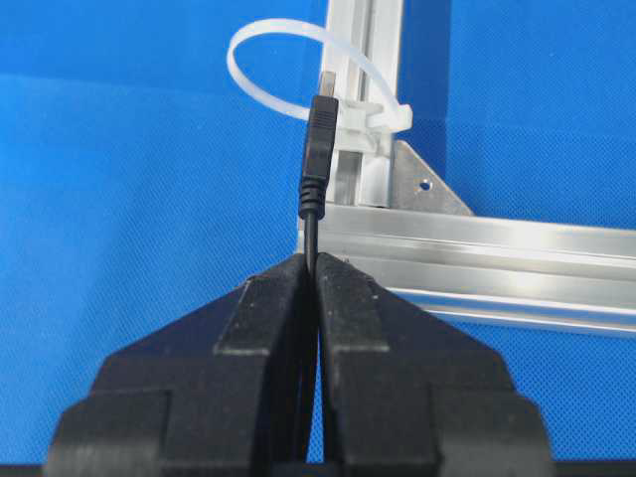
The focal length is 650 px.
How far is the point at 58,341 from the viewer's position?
237 millimetres

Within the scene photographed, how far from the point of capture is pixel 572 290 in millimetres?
214

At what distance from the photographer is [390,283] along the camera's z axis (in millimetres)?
214

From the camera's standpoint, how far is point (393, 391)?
7.4 centimetres

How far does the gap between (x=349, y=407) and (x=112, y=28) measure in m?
0.268

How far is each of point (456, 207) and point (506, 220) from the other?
0.058ft

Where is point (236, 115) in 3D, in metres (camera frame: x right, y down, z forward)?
(-0.033, -0.056, 0.273)

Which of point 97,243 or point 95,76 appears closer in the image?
point 97,243

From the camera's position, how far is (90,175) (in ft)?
0.863

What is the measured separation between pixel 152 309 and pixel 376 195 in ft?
0.305

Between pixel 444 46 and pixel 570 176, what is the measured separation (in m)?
0.080

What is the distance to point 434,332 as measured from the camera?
9.1 centimetres

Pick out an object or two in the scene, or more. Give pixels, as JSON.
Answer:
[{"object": "wire", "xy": [318, 160]}]

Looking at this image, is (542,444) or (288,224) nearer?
(542,444)

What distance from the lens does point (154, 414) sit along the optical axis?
0.224 feet

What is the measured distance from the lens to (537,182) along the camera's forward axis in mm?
257

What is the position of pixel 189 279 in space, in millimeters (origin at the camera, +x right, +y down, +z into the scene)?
(-47, 12, 245)

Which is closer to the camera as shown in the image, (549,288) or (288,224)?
(549,288)
